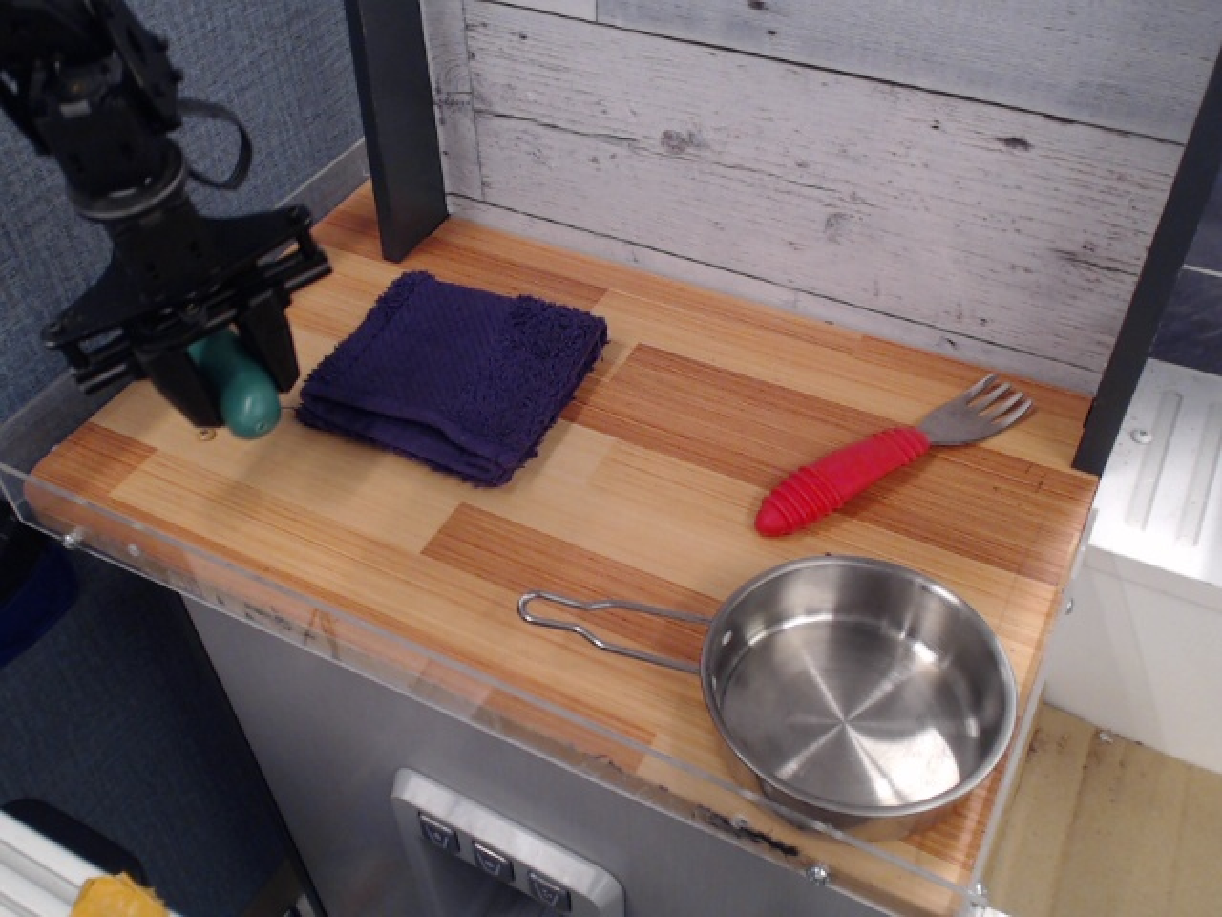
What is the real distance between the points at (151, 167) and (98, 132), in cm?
1.9
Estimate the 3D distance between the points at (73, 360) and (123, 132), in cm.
9.6
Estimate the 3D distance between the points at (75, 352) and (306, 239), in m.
0.091
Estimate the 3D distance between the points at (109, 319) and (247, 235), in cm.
5.7
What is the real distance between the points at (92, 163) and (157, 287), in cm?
5.2
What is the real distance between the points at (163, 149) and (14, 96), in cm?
4.5
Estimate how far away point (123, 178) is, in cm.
37.1
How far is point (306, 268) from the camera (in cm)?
44.3
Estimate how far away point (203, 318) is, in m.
0.431
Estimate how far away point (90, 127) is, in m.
0.354
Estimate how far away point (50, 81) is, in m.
0.358
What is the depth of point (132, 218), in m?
0.373
